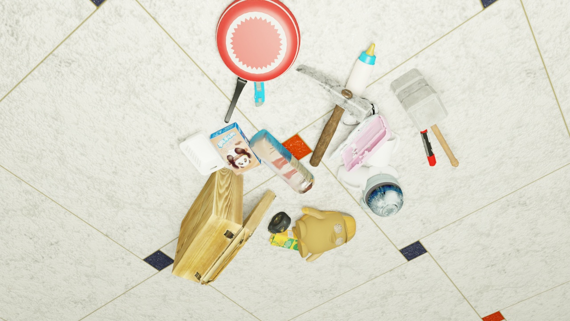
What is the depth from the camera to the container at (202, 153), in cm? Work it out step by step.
Edge pixels: (190, 135), (213, 172)
True span across the line of sight ~ 12.6 cm
Span in the image = sqrt((213 - 190)**2 + (172 - 135)**2) = 44 px
Focal length ~ 410 px
Depth = focal length * true span / span in the image = 410 * 12.6 / 44 = 117.4 cm
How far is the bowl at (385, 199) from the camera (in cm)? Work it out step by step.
Edge pixels: (366, 202), (403, 202)
True span across the line of sight ~ 11.4 cm
Span in the image = 403 - 366 = 37 px
Depth = focal length * true span / span in the image = 410 * 11.4 / 37 = 126.3 cm
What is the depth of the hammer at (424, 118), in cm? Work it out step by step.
Edge pixels: (406, 72), (455, 166)
True span across the line of sight ~ 29.2 cm
Span in the image = sqrt((455 - 406)**2 + (166 - 72)**2) = 106 px
Depth = focal length * true span / span in the image = 410 * 29.2 / 106 = 112.9 cm
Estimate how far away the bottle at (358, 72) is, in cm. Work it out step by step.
Edge pixels: (373, 43), (352, 93)
True span across the line of sight ~ 14.3 cm
Span in the image = sqrt((373 - 352)**2 + (93 - 43)**2) = 54 px
Depth = focal length * true span / span in the image = 410 * 14.3 / 54 = 108.6 cm
